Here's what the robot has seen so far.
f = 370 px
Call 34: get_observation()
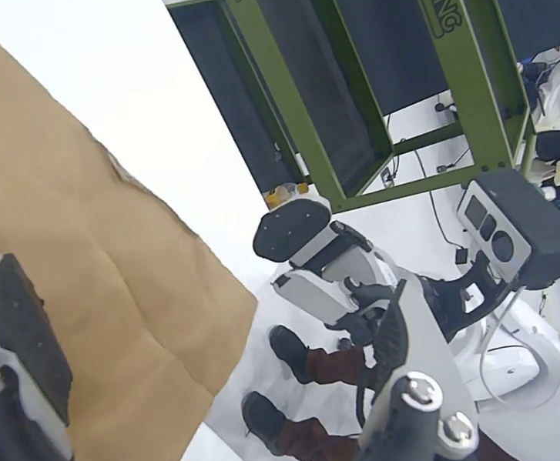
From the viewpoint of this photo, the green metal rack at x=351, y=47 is 42.0 inches away.
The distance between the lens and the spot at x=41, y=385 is 3.0 inches.
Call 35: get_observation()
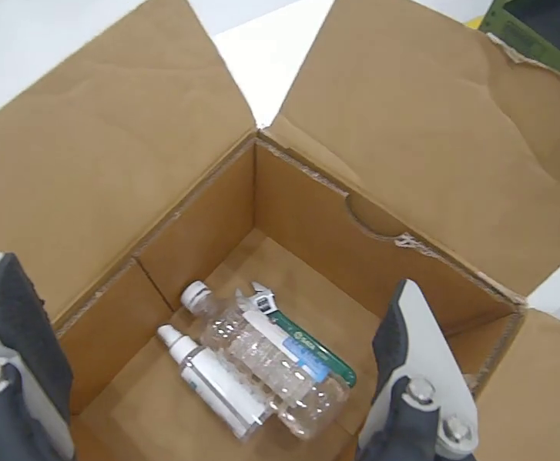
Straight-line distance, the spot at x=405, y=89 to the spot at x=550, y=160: 3.9 inches.
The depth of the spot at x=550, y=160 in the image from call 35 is 9.7 inches.
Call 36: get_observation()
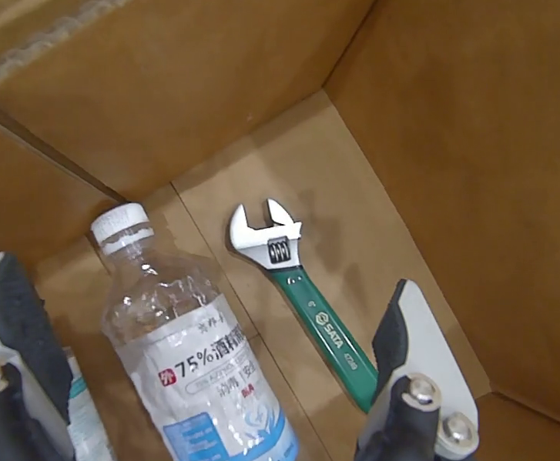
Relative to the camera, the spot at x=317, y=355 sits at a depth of 9.2 inches.
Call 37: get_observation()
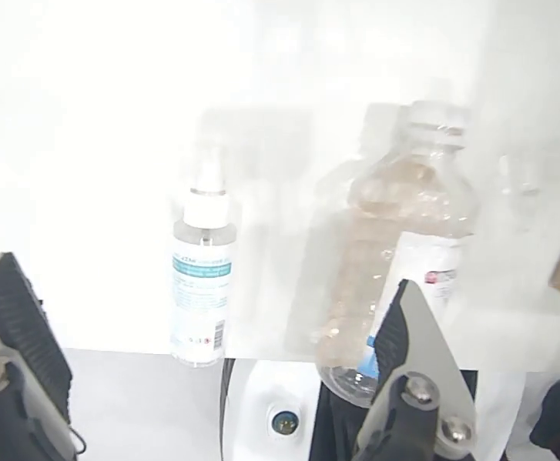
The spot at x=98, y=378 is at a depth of 36.1 inches.
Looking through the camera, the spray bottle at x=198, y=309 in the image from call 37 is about 8.6 inches away.
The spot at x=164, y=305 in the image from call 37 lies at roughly 9.9 inches from the camera.
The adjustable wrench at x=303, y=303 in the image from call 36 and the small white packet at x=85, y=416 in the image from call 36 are 5.5 inches apart.
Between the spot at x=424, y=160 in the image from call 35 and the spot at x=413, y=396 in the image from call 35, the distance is 8.7 inches.
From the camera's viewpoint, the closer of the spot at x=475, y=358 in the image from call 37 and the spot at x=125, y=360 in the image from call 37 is the spot at x=475, y=358 in the image from call 37.
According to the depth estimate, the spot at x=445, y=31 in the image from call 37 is 9.1 inches from the camera.
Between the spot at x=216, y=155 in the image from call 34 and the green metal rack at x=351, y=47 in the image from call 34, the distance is 31.8 inches.
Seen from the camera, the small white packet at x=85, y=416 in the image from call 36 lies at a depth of 7.1 inches.
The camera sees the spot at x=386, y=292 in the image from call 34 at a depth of 10.1 inches.
